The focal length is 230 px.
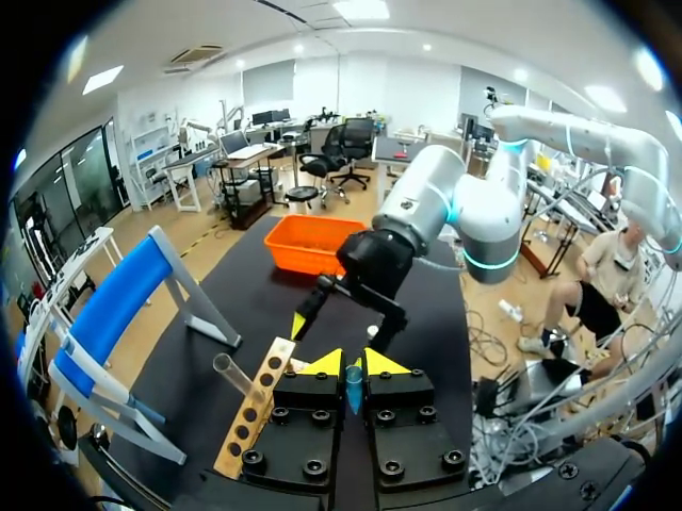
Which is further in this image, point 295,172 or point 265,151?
point 295,172

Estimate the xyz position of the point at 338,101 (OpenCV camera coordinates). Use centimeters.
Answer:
(-31.9, -370.8, 409.2)

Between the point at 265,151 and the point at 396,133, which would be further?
the point at 396,133

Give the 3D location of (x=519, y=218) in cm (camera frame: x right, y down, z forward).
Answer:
(22.7, -6.5, 24.2)

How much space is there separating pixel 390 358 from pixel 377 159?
60.19 inches

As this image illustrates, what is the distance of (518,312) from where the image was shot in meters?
1.392

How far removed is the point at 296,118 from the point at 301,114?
6.39 inches

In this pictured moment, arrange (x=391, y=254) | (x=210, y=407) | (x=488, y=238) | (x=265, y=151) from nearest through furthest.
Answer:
1. (x=391, y=254)
2. (x=488, y=238)
3. (x=210, y=407)
4. (x=265, y=151)

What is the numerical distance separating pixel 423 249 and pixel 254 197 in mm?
2596

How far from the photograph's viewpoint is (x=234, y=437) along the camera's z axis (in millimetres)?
206

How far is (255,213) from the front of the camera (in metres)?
2.345

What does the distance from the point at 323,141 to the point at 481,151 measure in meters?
2.975

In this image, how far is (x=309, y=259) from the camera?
528 millimetres

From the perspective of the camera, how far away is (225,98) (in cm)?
377.9

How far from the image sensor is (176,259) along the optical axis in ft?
0.906

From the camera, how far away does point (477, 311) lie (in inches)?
57.32

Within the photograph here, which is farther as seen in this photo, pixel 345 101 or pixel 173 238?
pixel 345 101

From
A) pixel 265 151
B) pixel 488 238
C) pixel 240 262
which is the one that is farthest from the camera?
pixel 265 151

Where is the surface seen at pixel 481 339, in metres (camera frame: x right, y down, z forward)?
(0.856, 0.483, 1.282)

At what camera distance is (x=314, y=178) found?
3.157 metres

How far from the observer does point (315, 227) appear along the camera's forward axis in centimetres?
63.0

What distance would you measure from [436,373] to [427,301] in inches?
7.24

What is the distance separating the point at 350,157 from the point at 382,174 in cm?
115.7
